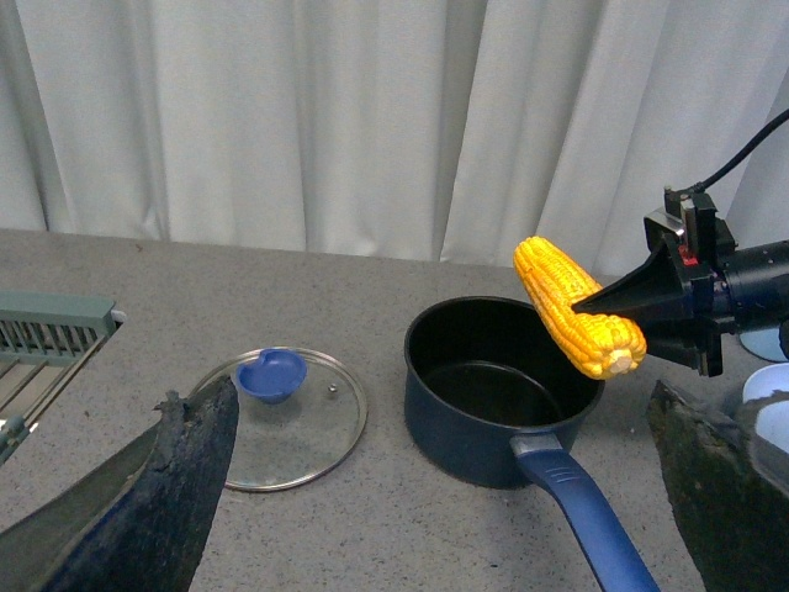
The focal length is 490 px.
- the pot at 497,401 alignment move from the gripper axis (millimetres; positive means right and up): +94, -256
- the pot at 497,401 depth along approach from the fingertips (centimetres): 29.4
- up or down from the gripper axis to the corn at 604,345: down
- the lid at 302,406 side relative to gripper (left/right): left
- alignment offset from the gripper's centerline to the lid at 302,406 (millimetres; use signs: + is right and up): -95, -249
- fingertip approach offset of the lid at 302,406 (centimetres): 28.0
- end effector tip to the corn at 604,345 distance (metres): 0.243
